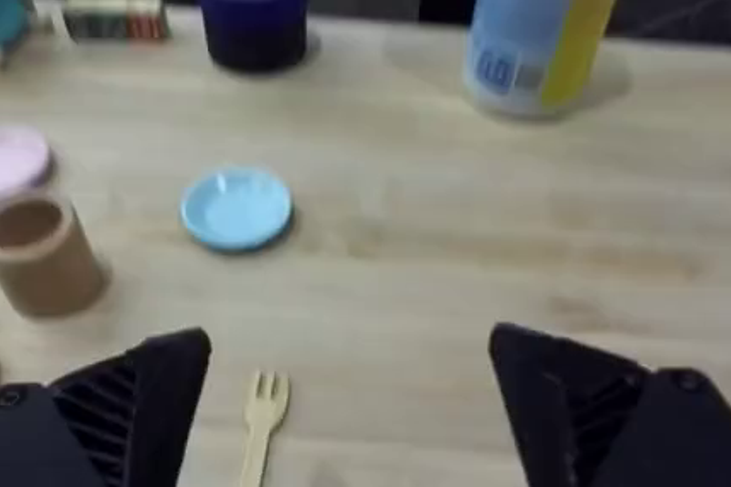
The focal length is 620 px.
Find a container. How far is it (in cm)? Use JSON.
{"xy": [535, 33], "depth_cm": 47.5}
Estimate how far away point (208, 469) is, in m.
0.343
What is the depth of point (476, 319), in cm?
41.0
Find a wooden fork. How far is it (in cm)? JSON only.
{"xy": [266, 402], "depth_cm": 36.3}
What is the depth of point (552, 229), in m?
0.462
